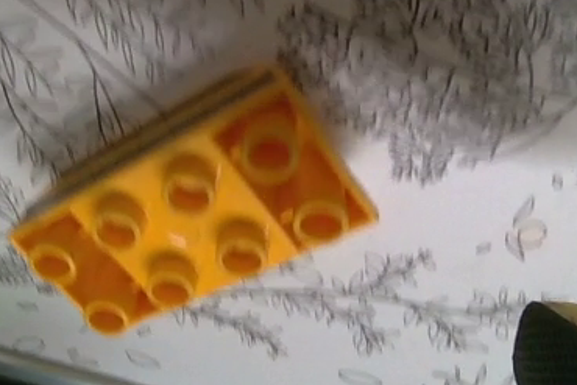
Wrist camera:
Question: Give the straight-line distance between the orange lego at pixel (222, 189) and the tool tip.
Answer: 2.4 centimetres.

